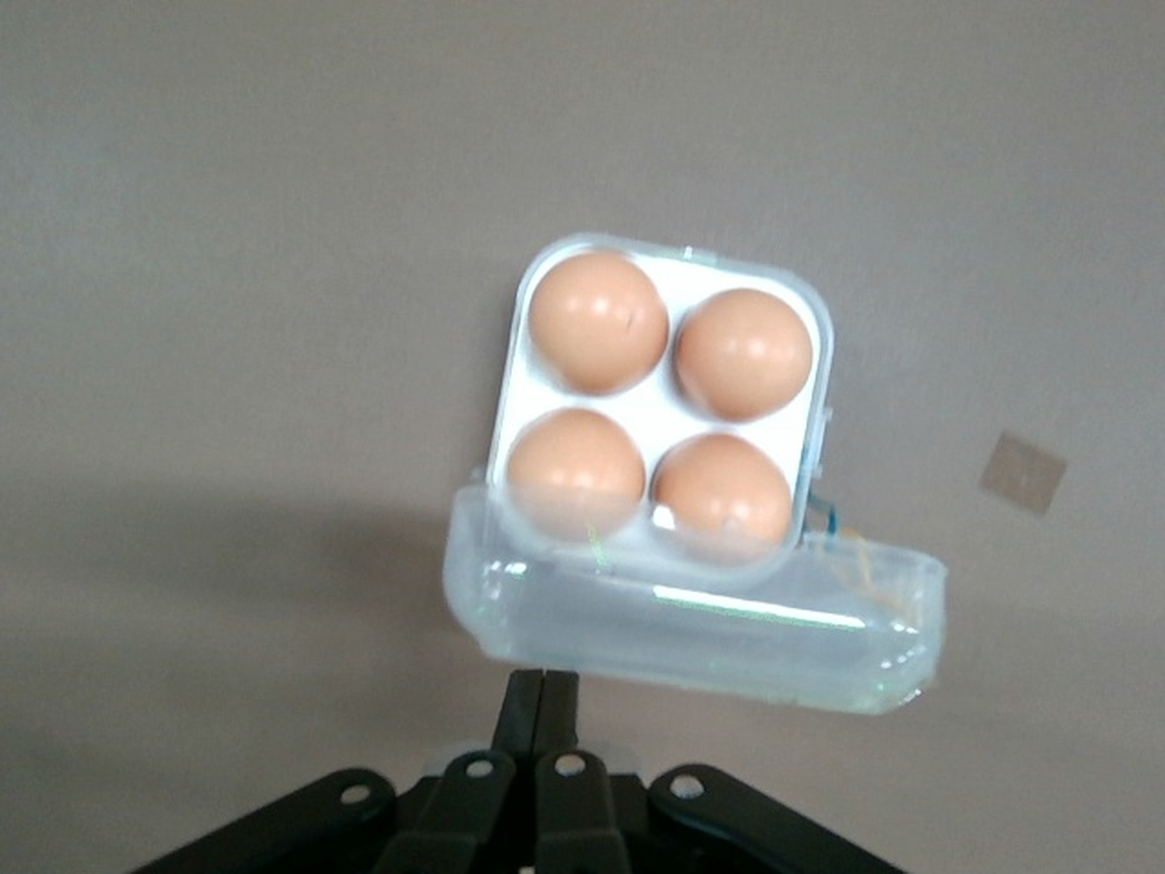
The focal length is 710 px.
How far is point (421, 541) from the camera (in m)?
0.251
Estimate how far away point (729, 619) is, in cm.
16.5
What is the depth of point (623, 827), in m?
0.106
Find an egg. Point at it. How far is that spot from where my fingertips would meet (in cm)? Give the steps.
Where the fingertips would meet: pixel (543, 711), depth ≈ 16.4 cm
Egg: pixel (601, 328), depth ≈ 19.9 cm
Forward = object depth - fingertip depth = 19.9 - 16.4 = 3.5 cm
Right of the fingertips ≈ 1.4 cm
Down from the fingertips ≈ -9.5 cm
Total distance = sqrt(forward^2 + right^2 + down^2) = sqrt(3.5^2 + 1.4^2 + (-9.5)^2) = 10.2 cm
